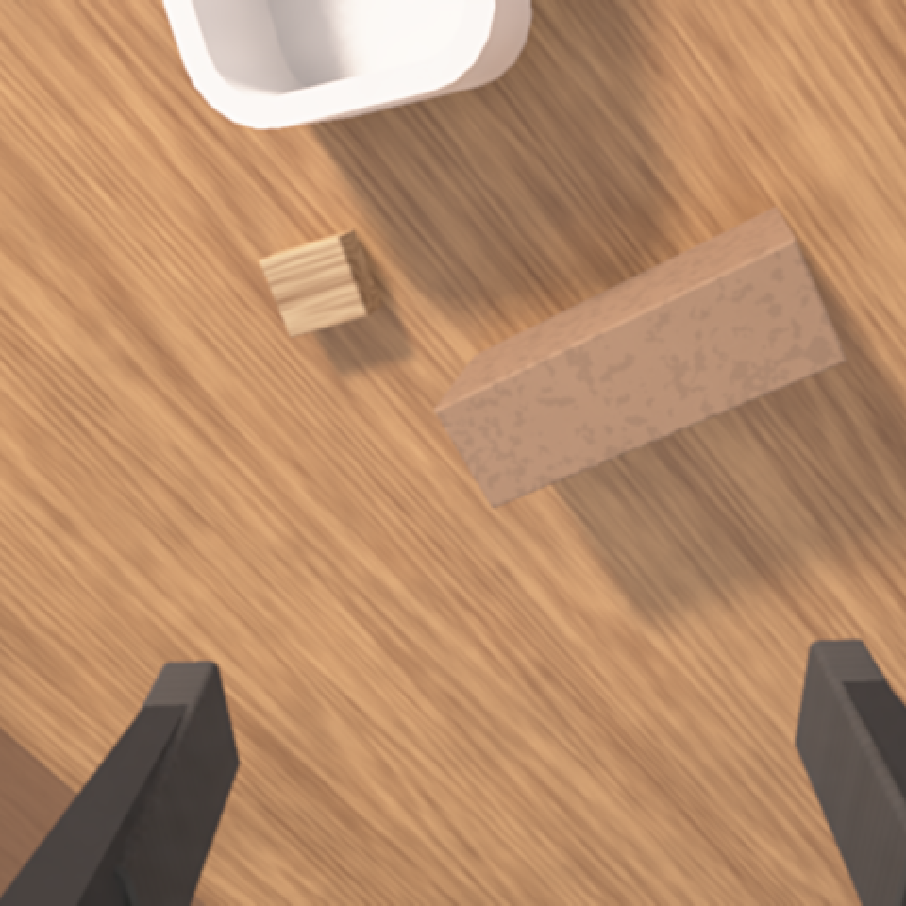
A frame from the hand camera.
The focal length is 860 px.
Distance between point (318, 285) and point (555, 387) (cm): 9.8 centimeters
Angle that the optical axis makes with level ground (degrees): 62 degrees
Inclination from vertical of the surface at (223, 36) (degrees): 0 degrees
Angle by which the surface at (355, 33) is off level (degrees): 0 degrees
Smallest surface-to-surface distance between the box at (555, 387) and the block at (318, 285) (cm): 3.7 centimeters
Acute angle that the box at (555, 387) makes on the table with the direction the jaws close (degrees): 28 degrees
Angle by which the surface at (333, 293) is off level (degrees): 0 degrees
